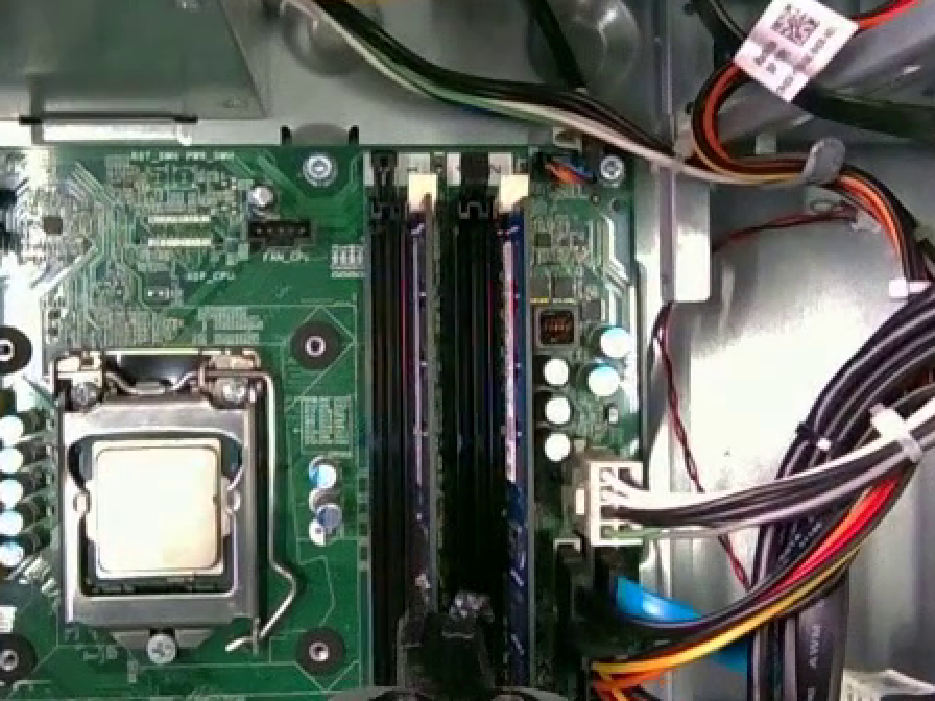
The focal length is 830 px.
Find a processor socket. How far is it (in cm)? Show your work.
Location: (153, 512)
Opposite edges: (152, 438), (160, 574)
Size in the image = √((160 - 152)² + (574 - 438)²) = 136 px
Actual size ≈ 3.2 cm
Depth = focal length × actual size / size in the image = 830 × 3.2 / 136 = 19.5 cm
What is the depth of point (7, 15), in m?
0.143
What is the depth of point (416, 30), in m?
0.216
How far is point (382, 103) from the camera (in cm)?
21.4
